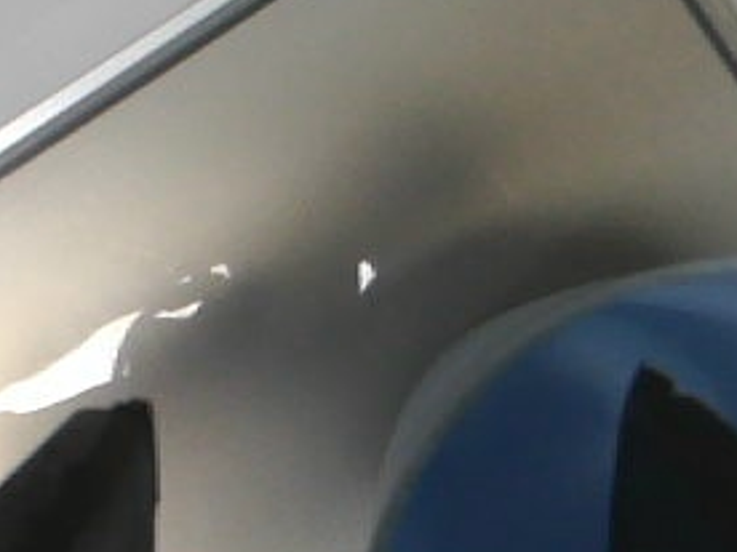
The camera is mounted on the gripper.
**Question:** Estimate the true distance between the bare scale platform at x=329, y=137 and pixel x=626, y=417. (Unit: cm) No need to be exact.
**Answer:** 9 cm

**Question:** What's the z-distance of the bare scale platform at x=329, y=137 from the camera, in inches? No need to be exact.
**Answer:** 8 in

